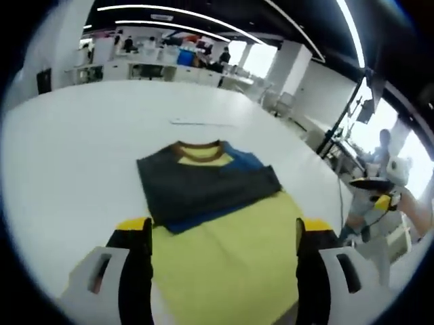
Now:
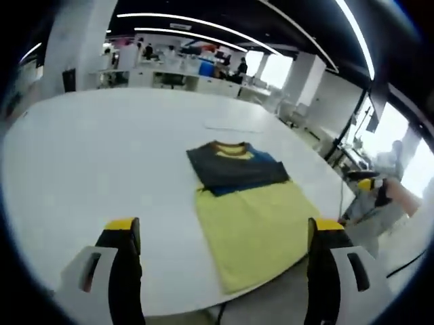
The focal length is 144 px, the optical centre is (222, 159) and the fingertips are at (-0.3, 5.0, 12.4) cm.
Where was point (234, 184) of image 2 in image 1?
[201, 211]
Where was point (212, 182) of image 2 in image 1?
[167, 212]
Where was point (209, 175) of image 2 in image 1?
[164, 198]
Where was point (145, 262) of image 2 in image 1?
out of view
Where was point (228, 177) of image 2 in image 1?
[192, 200]
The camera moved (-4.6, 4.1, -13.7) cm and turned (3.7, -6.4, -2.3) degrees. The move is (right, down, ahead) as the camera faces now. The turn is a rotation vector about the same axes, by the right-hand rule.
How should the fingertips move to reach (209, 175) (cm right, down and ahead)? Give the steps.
Match in image 1: (164, 198)
Lens distortion: too large to triangulate
Estimated depth ≈ 37.4 cm
Right of the camera = (x - centre x) * depth / focal length = (209 - 222) * 37.4 / 144 = -3.4 cm
Down from the camera = (y - centre y) * depth / focal length = (175 - 159) * 37.4 / 144 = 4.2 cm
From the fingertips = (right, down, depth) - fingertips = (-3.4, 4.2, 37.4) - (-0.3, 5.0, 12.4) = (-3.1, -0.8, 25.0) cm
Between the fingers? no
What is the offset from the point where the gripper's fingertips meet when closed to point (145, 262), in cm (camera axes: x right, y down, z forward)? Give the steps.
Match in image 1: out of view, so can't triangulate
Estimated depth ≈ 16.8 cm
Right of the camera ≈ -12.9 cm
Down from the camera ≈ 17.3 cm
From the fingertips = (right, down, depth) - fingertips = (-12.9, 17.3, 16.8) - (-0.3, 5.0, 12.4) = (-12.6, 12.3, 4.4) cm
Between the fingers? no
